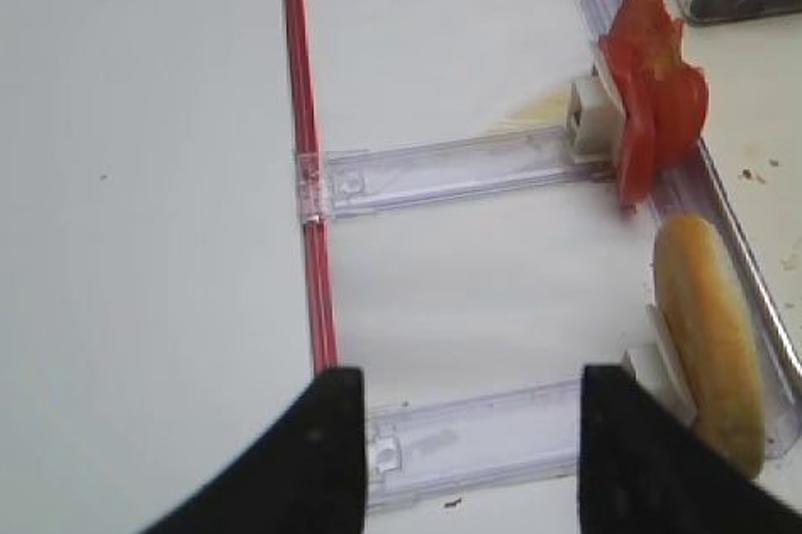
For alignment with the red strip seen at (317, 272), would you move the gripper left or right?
That's left.
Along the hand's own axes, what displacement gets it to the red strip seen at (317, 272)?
It's 67mm to the left, 84mm down and 245mm forward in the gripper's frame.
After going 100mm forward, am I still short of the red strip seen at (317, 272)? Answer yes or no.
yes
